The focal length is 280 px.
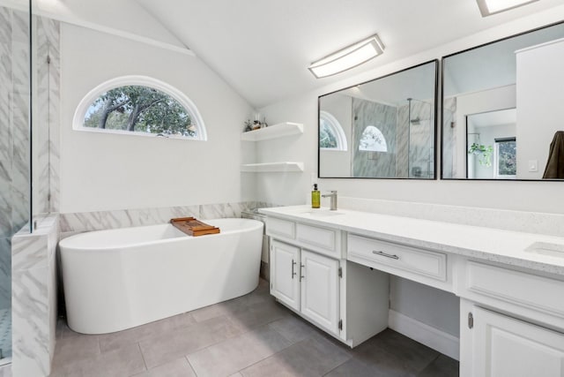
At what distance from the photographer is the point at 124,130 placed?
2.94 metres

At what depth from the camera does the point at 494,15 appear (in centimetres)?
153

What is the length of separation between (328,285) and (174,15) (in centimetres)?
292

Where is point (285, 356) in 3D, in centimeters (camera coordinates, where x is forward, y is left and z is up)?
(182, -2, -109)

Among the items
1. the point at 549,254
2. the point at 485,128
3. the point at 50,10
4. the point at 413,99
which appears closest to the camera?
the point at 549,254

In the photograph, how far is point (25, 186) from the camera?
6.61ft

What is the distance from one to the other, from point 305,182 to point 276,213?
32.6 inches

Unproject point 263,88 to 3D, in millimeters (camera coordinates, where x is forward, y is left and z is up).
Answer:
(3277, 223, 1172)

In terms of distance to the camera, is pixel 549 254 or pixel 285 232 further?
pixel 285 232

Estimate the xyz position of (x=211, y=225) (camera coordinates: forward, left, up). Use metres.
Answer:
(2.94, 0.75, -0.39)

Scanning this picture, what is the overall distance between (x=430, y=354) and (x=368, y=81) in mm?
2028

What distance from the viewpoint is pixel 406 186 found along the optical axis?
2016 millimetres

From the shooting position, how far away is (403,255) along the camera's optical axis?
4.66ft

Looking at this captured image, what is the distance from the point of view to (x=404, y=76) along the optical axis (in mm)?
2029

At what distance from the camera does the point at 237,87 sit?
350cm

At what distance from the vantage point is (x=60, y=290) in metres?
2.46

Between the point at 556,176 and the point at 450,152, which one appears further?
the point at 450,152

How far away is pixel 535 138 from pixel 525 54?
1.48 ft

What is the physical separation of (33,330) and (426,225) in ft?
8.02

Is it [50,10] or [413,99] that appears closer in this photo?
[413,99]

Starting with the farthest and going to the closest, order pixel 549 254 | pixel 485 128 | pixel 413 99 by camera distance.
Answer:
pixel 413 99 → pixel 485 128 → pixel 549 254

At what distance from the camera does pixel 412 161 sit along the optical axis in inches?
77.8

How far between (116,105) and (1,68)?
88cm
